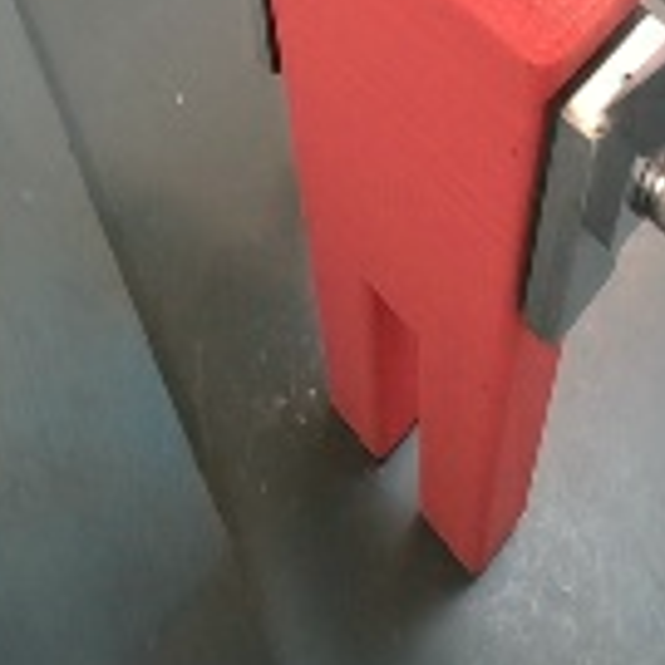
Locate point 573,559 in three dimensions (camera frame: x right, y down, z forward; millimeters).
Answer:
(73, 51, 229)

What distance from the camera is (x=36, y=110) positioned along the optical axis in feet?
0.920

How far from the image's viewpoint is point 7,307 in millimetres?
220

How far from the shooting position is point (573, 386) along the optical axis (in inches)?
9.86

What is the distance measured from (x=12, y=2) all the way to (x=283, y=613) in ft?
0.695

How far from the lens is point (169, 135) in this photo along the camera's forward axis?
0.296 meters

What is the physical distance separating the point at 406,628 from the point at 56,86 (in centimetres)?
20.7

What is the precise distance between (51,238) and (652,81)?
198 millimetres

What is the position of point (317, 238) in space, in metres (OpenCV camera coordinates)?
(-0.003, -0.017, 0.186)

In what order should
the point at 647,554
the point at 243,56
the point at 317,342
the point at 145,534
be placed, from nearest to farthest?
the point at 145,534
the point at 647,554
the point at 317,342
the point at 243,56

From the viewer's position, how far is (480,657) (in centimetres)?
22.0

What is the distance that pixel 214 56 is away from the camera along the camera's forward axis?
0.311m

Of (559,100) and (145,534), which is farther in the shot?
(145,534)

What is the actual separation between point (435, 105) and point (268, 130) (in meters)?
0.183

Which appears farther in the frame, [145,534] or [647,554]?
[647,554]

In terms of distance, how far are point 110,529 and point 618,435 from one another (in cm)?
15.5

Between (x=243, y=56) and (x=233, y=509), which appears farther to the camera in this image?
(x=243, y=56)

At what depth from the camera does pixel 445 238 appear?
138 millimetres

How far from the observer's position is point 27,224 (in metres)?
0.244

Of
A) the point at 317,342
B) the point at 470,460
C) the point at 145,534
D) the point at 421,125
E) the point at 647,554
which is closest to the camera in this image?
the point at 421,125

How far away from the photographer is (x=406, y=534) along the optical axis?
0.235 m

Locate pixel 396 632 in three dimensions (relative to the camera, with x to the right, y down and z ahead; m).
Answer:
(0.019, 0.065, 0.224)

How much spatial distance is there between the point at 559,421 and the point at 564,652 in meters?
0.055
